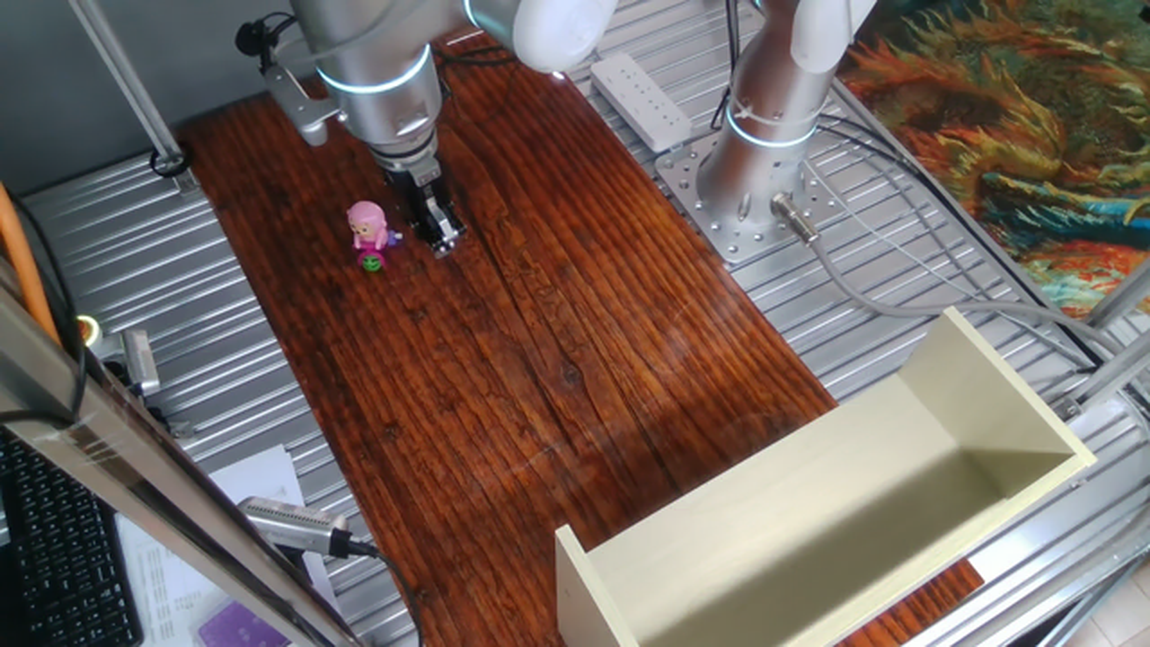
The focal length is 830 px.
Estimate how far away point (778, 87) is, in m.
1.026
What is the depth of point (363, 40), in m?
0.656
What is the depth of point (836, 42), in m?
0.969
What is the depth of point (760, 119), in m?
1.079
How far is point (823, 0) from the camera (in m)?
0.895
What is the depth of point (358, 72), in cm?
68.5
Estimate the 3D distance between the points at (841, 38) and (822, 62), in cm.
3.4
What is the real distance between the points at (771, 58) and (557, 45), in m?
0.446
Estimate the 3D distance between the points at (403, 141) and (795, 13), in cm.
46.5
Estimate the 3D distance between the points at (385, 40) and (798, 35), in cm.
50.1
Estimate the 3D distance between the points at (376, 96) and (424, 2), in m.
0.096
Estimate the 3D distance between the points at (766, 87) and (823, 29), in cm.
11.7
